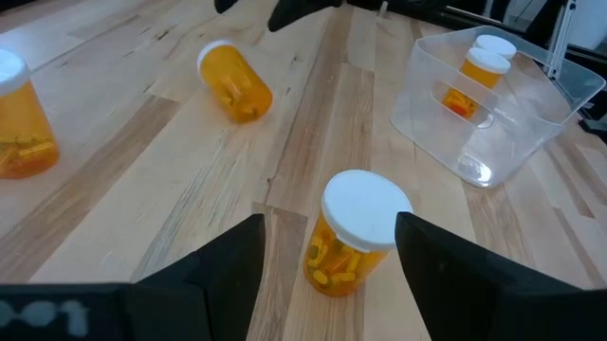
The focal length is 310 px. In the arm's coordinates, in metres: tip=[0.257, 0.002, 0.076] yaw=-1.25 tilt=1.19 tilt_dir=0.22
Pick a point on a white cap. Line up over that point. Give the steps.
White cap: at (363, 199)
Spot straight below the gripper: (286, 327)
Offset right in the picture ~ 0.025 m
Offset up in the picture ~ 0.038 m
Picture right, in the arm's axes = (cos(yaw), sin(yaw)) = (cos(-1.25), sin(-1.25)) = (0.315, -0.949)
Picture up, in the arm's axes = (-sin(yaw), cos(yaw)) = (0.949, 0.315)
Move = offset right * picture right + offset up * picture up = 0.025 * (0.315, -0.949) + 0.038 * (0.949, 0.315) = (0.044, -0.012) m
Target = tip + move = (0.257, 0.002) + (0.044, -0.012) = (0.301, -0.010) m
Length of the move = sqrt(0.044**2 + (-0.012)**2) = 0.046 m
Already lined up (within 0.02 m)? 0.046 >= 0.02, so no
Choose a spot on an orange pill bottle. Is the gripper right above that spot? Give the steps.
Orange pill bottle: at (28, 146)
Spot straight below the gripper: (286, 327)
Offset right in the picture ~ -0.174 m
Offset up in the picture ~ 0.085 m
Picture right, in the arm's axes = (cos(yaw), sin(yaw)) = (cos(-1.25), sin(-1.25)) = (0.315, -0.949)
Picture up, in the arm's axes = (-sin(yaw), cos(yaw)) = (0.949, 0.315)
Move = offset right * picture right + offset up * picture up = -0.174 * (0.315, -0.949) + 0.085 * (0.949, 0.315) = (0.026, 0.192) m
Target = tip + move = (0.257, 0.002) + (0.026, 0.192) = (0.283, 0.194) m
Length of the move = sqrt(0.026**2 + 0.192**2) = 0.194 m
Lined up (within 0.02 m)? 0.194 >= 0.02, so no
